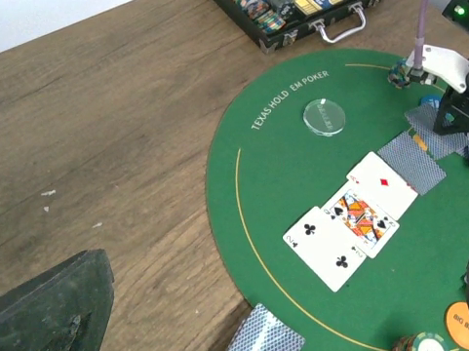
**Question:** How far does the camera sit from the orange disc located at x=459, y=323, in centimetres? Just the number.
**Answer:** 42.5

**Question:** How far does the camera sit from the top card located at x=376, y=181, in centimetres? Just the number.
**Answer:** 50.9

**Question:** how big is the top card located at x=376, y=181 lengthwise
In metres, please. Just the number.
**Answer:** 0.084

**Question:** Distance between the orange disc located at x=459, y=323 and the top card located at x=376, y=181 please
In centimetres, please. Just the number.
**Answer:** 18.6

